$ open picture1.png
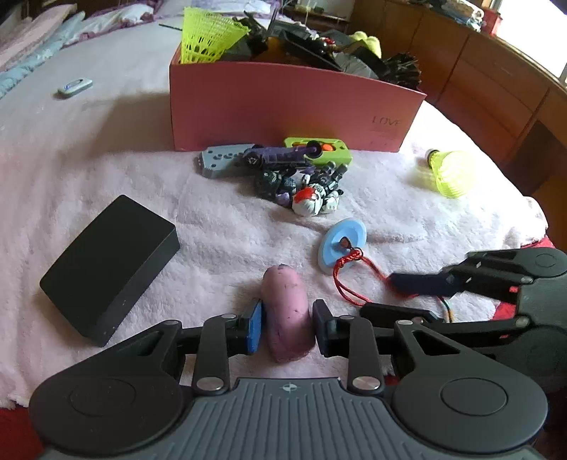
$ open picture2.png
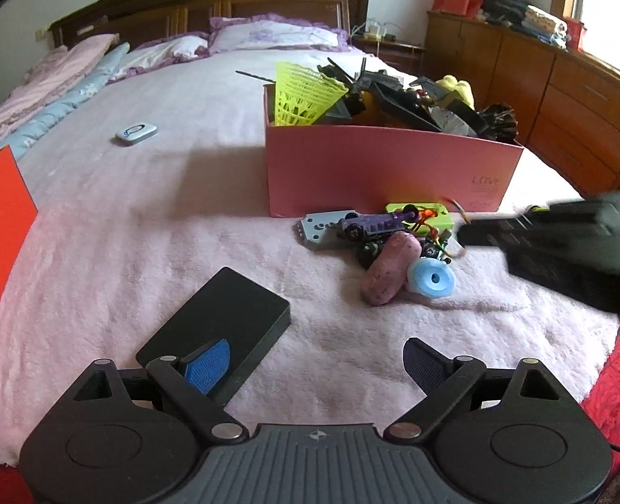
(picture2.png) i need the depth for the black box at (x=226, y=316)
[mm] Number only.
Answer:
184
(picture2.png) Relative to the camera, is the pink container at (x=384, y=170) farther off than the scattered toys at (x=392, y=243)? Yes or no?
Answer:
Yes.
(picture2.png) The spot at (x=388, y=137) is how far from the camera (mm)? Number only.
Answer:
243
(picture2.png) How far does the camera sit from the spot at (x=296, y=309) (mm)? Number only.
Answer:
216
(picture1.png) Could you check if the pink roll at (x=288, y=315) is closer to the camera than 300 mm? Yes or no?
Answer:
Yes.
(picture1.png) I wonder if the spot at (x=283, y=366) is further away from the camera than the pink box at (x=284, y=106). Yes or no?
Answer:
No.
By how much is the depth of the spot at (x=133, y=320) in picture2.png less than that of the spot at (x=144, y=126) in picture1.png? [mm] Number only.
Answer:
56
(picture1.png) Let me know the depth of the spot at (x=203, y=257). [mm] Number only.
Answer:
178
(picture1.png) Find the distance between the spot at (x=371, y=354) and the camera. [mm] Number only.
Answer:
73
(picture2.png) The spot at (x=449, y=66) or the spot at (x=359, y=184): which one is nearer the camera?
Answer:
spot at (x=359, y=184)
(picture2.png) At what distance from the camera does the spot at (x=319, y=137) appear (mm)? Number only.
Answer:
238
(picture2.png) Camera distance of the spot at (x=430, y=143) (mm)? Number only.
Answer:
251
